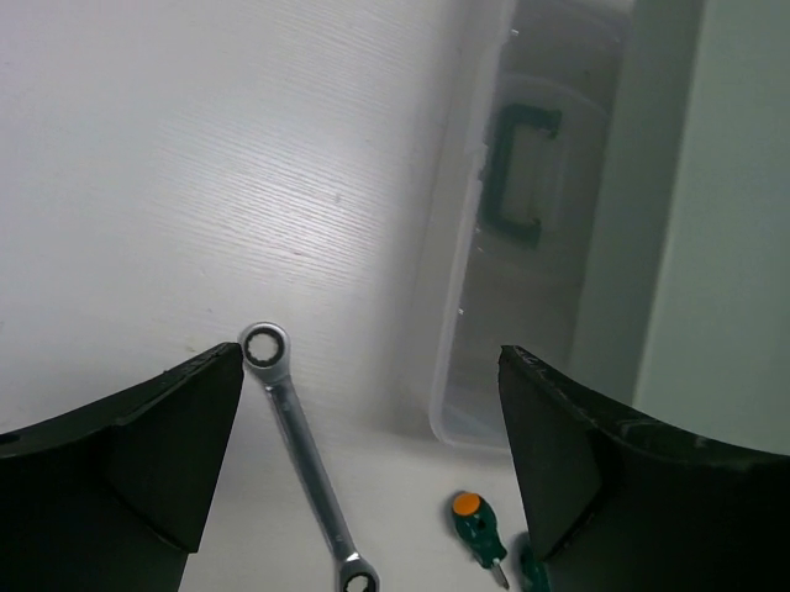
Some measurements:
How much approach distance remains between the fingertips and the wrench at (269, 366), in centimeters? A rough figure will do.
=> 10 centimeters.
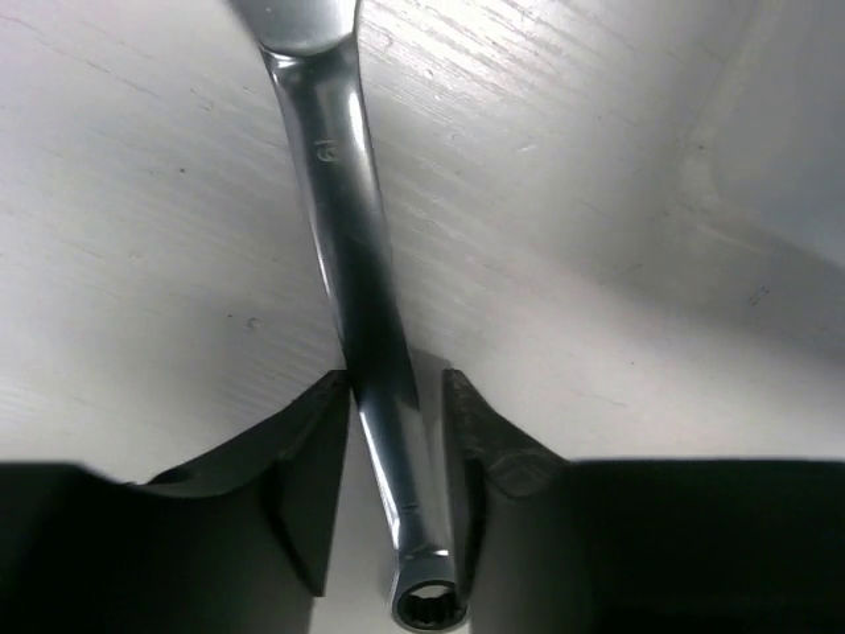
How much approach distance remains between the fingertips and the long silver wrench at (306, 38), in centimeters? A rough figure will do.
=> 3 centimeters.
